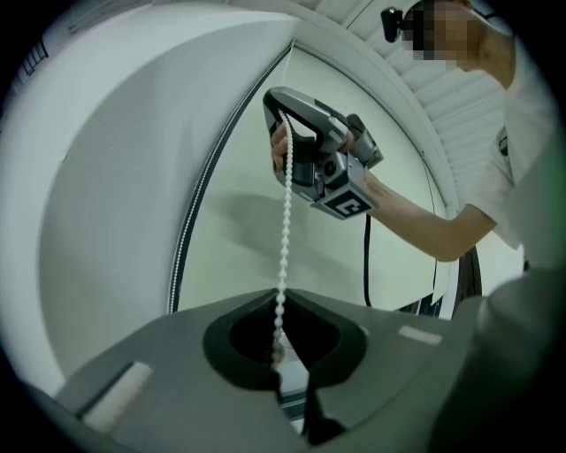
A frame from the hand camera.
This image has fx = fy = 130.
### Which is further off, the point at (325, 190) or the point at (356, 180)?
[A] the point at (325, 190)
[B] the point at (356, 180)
[A] the point at (325, 190)

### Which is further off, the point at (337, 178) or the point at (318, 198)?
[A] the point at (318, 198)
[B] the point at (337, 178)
[A] the point at (318, 198)

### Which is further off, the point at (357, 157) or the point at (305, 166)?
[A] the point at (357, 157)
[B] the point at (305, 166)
[B] the point at (305, 166)

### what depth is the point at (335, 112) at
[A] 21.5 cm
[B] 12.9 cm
[B] 12.9 cm

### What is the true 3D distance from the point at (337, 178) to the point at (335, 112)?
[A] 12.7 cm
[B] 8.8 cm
[B] 8.8 cm

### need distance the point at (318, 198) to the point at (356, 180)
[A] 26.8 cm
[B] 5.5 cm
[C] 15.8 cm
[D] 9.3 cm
[B] 5.5 cm

